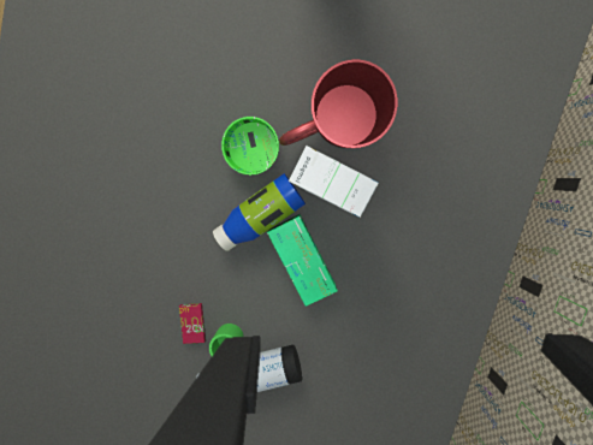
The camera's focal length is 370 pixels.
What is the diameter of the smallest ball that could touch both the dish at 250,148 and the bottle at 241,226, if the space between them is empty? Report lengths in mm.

15 millimetres

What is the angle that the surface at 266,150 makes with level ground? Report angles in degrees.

0 deg

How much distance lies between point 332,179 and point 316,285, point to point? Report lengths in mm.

176 millimetres

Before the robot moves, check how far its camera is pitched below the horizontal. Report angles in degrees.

82 deg

